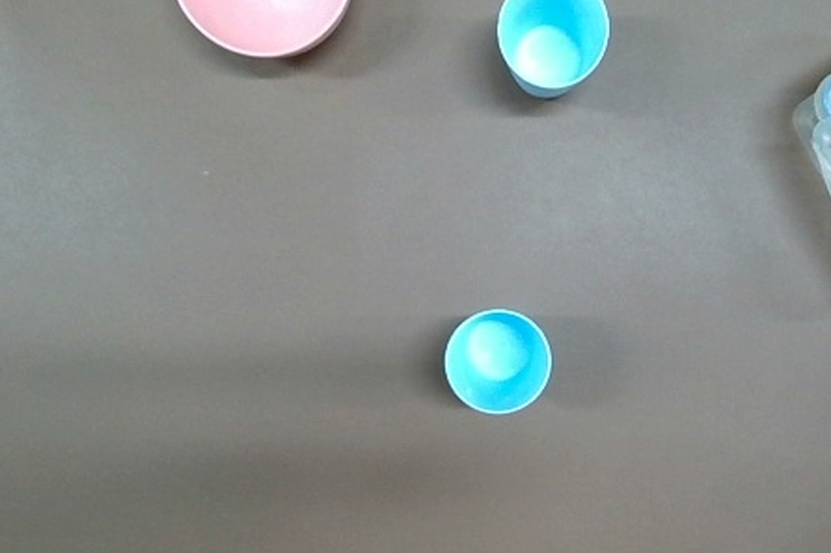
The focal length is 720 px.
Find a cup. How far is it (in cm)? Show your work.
Position in the image: (556, 28)
Opposite edges: (504, 55), (604, 5)
Span in pixels = sqrt((604 - 504)^2 + (55 - 5)^2) = 112 px
Physical span ≈ 8.2 cm
Depth = focal length * physical span / span in pixels = 720 * 8.2 / 112 = 52.7 cm
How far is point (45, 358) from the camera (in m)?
0.612
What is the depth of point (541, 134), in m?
0.583
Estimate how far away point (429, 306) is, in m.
0.604
